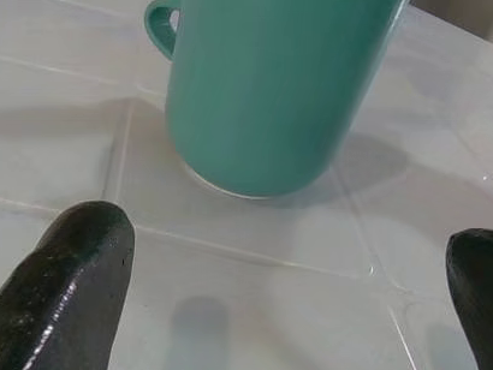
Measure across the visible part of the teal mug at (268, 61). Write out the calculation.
Physical span ≈ 10.0 cm
Edges: (148, 7), (360, 103)
Apparent span = √((360 - 148)² + (103 - 7)²) = 233 px
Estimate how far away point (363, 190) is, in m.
0.238
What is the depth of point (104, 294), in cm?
8.1
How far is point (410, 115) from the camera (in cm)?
33.3
